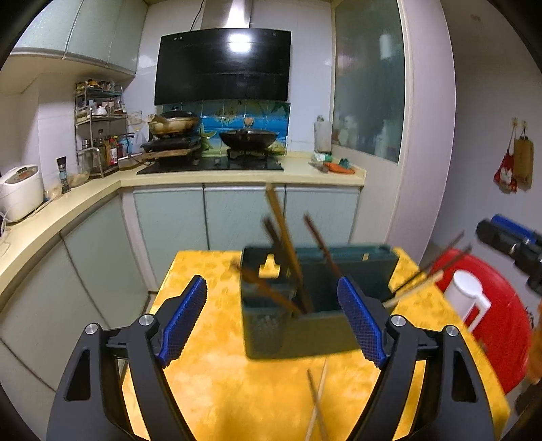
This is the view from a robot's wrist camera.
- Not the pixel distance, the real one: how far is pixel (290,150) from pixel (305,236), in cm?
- roughly 67.4 cm
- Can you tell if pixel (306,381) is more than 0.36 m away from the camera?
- no
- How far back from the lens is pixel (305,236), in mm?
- roughly 1054 mm
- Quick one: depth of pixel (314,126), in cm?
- roughly 130.8 cm
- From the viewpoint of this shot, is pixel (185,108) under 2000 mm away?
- yes
